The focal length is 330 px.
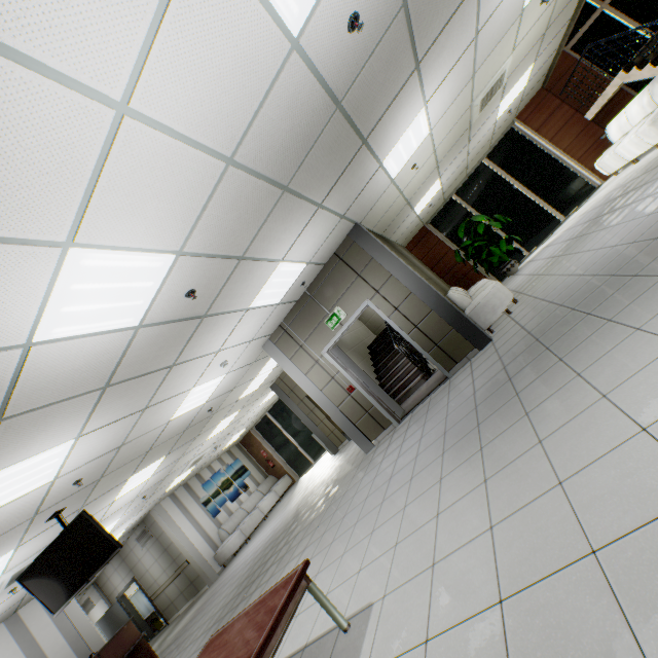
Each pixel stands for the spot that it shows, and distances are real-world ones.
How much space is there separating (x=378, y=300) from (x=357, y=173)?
7.93 feet

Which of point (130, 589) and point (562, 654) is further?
point (130, 589)

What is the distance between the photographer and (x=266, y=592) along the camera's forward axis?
2750 mm

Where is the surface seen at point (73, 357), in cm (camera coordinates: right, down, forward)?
(-244, 27, 315)

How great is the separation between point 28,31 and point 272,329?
593 centimetres

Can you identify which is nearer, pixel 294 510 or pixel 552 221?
pixel 294 510

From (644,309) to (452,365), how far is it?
366cm

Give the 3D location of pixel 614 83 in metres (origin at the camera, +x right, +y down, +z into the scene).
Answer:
(6.85, -5.89, 7.90)

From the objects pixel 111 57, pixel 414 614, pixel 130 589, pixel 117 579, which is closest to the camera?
pixel 111 57

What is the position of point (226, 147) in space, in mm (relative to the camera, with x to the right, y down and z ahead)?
(-846, -1501, 2721)

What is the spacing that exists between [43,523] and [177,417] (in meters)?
2.51

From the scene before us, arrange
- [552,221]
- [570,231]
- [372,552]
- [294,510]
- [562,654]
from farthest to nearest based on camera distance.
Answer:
[552,221] > [294,510] > [570,231] > [372,552] > [562,654]

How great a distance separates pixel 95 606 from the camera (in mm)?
14141

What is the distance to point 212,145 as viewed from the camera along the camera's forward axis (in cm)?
260

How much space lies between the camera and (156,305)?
354cm

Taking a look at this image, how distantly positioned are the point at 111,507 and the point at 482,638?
29.5 feet

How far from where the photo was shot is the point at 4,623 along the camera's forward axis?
25.8 feet

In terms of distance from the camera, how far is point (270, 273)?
16.8 ft

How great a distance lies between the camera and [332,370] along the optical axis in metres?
7.00

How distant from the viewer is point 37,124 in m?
1.71

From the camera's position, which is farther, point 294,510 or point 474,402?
point 294,510

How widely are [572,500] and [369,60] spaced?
13.1 ft

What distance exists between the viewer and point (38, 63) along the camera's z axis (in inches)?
61.3
